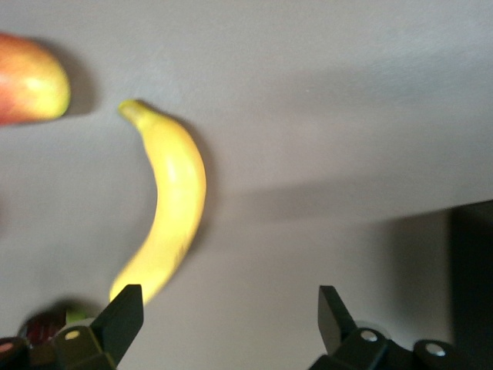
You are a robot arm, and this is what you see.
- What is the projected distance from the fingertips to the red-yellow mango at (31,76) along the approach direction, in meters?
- 0.050 meters
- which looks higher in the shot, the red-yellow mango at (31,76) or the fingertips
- The red-yellow mango at (31,76)
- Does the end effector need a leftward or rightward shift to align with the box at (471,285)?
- Right
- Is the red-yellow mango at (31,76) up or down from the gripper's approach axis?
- Up
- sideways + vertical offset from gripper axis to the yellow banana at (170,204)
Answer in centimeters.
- 5.2 centimeters to the left and 4.3 centimeters up
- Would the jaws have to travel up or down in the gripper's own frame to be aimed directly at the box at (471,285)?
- Down
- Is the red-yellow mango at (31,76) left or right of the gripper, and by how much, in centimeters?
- 13.9 centimeters to the left
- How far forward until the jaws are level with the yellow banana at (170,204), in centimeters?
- 7.6 centimeters
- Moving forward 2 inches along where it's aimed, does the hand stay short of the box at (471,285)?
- Yes
